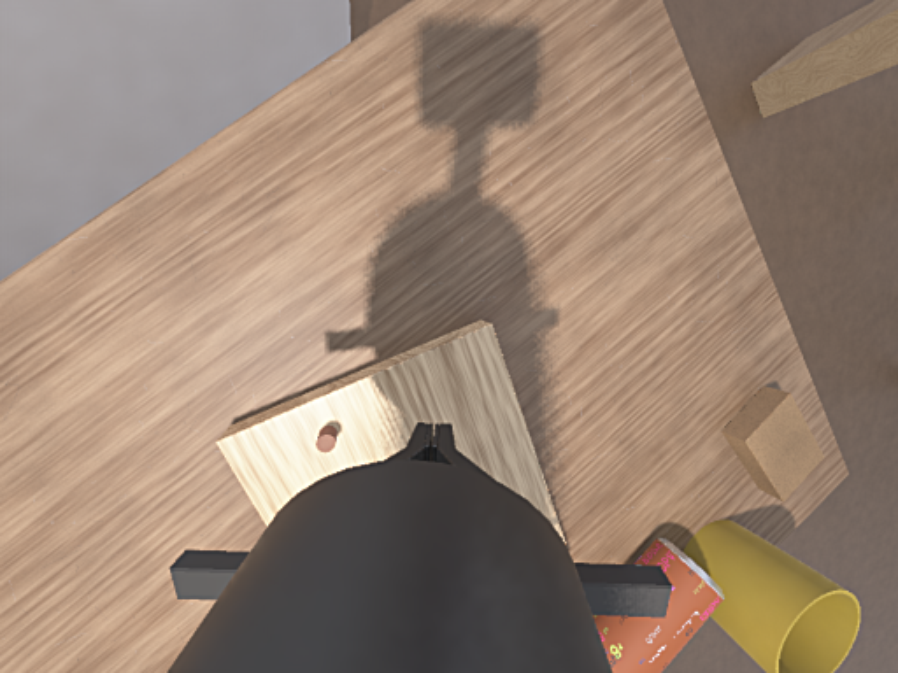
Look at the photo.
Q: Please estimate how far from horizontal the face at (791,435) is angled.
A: 0°
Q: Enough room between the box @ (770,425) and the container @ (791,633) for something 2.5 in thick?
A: nope
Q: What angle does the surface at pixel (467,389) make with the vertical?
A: 90°
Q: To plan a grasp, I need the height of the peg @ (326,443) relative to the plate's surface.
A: 0.5 in
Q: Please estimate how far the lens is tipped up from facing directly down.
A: 17°
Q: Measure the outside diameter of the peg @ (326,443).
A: 0.4 in
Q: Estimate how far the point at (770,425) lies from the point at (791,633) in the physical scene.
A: 7.0 in
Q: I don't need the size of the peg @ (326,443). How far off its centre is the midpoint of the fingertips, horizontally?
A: 2.0 in
